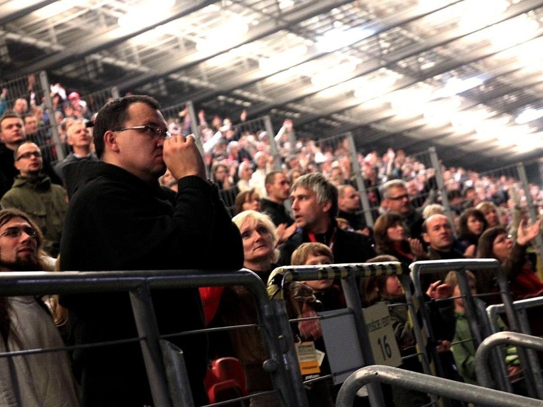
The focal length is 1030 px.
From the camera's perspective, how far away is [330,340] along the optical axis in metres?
3.86

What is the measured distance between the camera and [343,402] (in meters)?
3.10

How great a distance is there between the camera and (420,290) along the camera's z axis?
15.7 feet

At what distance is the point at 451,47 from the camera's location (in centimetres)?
2477

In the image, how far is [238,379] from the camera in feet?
14.0

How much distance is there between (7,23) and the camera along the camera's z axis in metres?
18.0

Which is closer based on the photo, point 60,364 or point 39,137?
point 60,364

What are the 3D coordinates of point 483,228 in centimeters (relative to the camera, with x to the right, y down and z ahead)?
(215, 25, 1052)

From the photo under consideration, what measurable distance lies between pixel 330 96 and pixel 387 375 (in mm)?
24804

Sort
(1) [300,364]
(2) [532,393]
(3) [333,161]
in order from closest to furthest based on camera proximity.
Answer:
(1) [300,364] < (2) [532,393] < (3) [333,161]

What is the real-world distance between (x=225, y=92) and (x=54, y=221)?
50.7ft

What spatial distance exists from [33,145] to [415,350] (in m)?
4.82

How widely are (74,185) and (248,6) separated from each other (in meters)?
16.1

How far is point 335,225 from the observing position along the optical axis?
6.73 metres

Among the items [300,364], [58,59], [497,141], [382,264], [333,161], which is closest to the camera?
[300,364]

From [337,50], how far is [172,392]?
20.2 m

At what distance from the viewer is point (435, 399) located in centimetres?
443

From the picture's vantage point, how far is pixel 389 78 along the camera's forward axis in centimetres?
2688

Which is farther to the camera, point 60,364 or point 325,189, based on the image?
point 325,189

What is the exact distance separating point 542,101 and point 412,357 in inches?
1161

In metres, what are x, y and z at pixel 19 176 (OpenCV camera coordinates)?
(-2.12, -0.22, 8.72)

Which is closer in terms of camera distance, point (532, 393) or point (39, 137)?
point (532, 393)

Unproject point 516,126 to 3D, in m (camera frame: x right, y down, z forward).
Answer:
(8.64, -2.73, 36.54)
